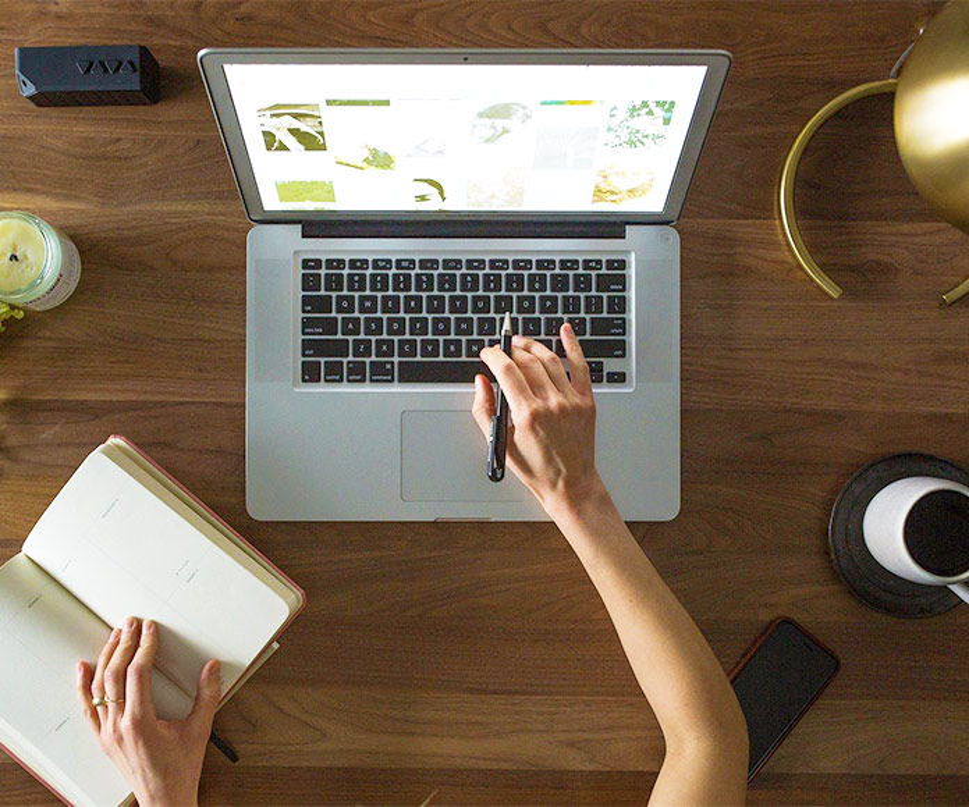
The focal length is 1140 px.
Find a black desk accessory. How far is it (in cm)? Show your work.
Location: (88, 75)
Endpoints: (17, 74), (158, 77)
Size in the image = sqrt((158 - 17)**2 + (77 - 74)**2) = 141 px
Actual size ~ 11.7 cm
Distance from the camera = focal length * actual size / size in the image = 1140 * 11.7 / 141 = 94.6 cm
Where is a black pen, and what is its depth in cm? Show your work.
Location: (500, 416)
Endpoints: (494, 480), (507, 312)
Size in the image = sqrt((507 - 494)**2 + (480 - 312)**2) = 169 px
Actual size ~ 13.1 cm
Distance from the camera = focal length * actual size / size in the image = 1140 * 13.1 / 169 = 88.4 cm
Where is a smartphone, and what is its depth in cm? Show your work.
Location: (780, 685)
Endpoints: (748, 781), (801, 628)
Size in the image = sqrt((801 - 748)**2 + (781 - 628)**2) = 162 px
Actual size ~ 13.3 cm
Distance from the camera = focal length * actual size / size in the image = 1140 * 13.3 / 162 = 93.6 cm
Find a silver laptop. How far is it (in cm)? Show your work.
Location: (450, 258)
Endpoints: (245, 483), (655, 53)
Size in the image = sqrt((655 - 245)**2 + (483 - 53)**2) = 594 px
Actual size ~ 49.1 cm
Distance from the camera = focal length * actual size / size in the image = 1140 * 49.1 / 594 = 94.2 cm
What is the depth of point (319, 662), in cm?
94.8
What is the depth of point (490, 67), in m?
0.80
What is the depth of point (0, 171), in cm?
97.4
